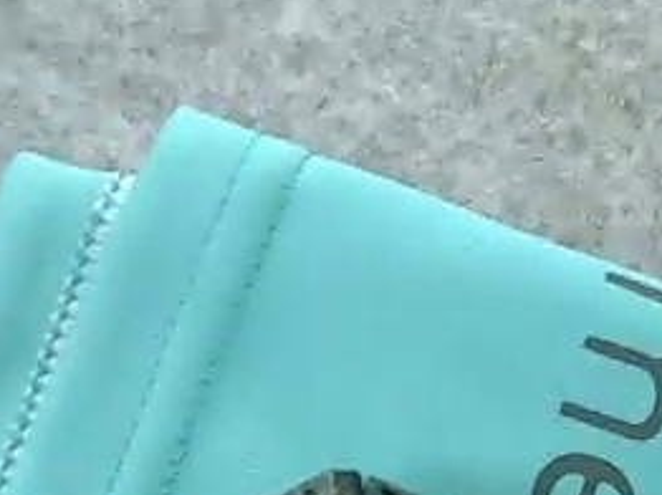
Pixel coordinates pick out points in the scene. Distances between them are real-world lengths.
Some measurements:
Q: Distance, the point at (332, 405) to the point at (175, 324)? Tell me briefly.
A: ~2.1cm
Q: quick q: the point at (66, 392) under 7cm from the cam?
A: No.
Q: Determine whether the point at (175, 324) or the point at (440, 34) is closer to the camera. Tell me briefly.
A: Going with the point at (175, 324).
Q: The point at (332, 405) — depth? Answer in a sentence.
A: The depth is 13.7cm.
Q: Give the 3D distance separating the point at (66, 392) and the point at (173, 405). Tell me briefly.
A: Looks like 1.2cm.
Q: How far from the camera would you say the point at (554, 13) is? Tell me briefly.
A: About 16.2cm.
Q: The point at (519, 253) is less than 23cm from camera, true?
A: Yes.
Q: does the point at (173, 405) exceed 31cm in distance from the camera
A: No.
